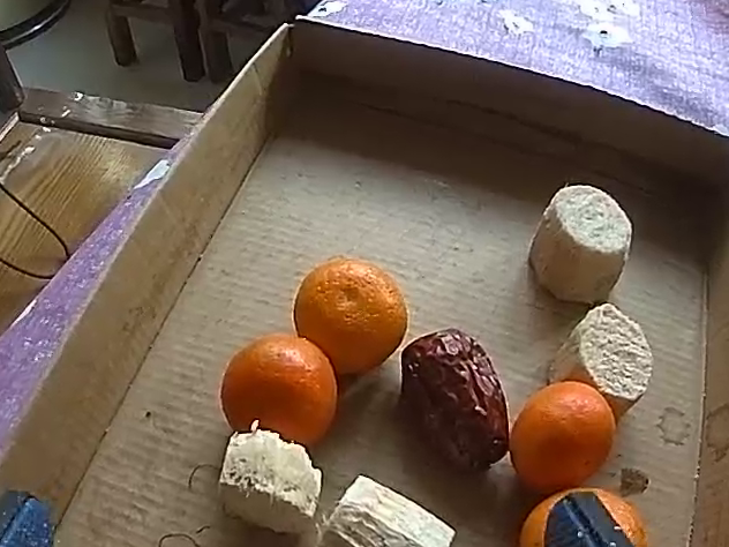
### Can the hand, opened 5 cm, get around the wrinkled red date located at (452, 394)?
Yes.

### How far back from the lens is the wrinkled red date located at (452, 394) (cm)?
20.1 cm.

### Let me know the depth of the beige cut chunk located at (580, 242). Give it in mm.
226 mm.

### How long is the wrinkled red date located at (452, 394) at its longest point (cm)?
4.3 cm.

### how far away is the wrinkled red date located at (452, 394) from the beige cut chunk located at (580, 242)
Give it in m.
0.073 m.

